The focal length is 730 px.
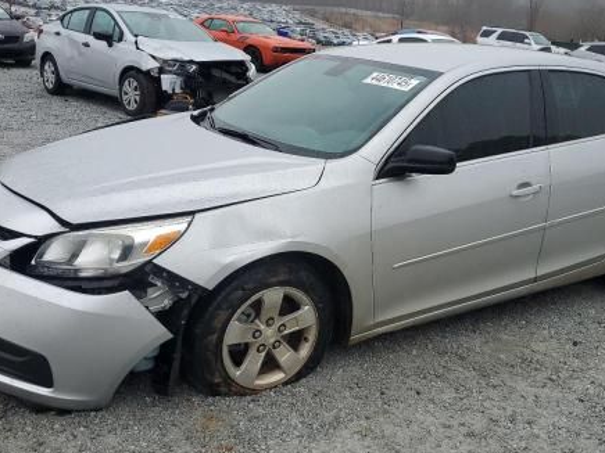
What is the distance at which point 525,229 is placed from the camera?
3794 millimetres

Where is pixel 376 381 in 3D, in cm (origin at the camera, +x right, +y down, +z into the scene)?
(35, 74, 345)

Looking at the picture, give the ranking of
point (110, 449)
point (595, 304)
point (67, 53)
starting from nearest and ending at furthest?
1. point (110, 449)
2. point (595, 304)
3. point (67, 53)

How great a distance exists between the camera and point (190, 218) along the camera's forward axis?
9.60 feet

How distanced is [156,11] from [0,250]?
9.73m

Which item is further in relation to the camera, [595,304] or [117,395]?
[595,304]

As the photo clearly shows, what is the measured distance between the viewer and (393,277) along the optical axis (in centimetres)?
339

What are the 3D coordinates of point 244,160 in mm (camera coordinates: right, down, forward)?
(-257, -299, 3322)

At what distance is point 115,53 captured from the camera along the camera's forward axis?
10.8 m

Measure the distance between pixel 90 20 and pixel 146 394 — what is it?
965cm

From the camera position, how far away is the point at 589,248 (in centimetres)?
419

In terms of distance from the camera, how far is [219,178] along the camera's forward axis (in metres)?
3.12

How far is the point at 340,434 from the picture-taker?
3005 mm

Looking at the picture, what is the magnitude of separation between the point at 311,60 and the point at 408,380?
6.53 ft

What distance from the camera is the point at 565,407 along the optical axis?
10.8ft

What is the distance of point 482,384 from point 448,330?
0.60 meters

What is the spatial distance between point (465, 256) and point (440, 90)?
0.83 m

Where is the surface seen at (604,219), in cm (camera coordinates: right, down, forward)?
(176, -4, 417)

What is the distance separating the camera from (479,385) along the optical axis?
347 centimetres

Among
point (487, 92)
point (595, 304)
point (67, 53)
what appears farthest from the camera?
point (67, 53)

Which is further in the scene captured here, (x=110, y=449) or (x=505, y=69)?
(x=505, y=69)

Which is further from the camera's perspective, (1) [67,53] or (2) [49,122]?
(1) [67,53]

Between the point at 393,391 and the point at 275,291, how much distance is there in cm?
79
